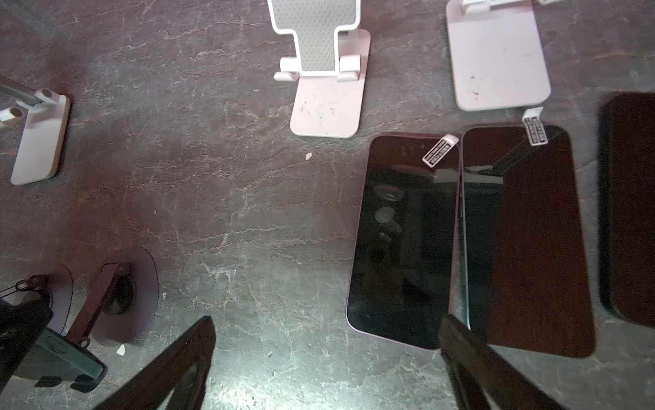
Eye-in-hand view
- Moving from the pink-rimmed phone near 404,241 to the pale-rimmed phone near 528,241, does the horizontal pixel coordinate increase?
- Yes.
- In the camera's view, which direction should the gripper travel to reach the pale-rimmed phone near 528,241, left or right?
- Right.
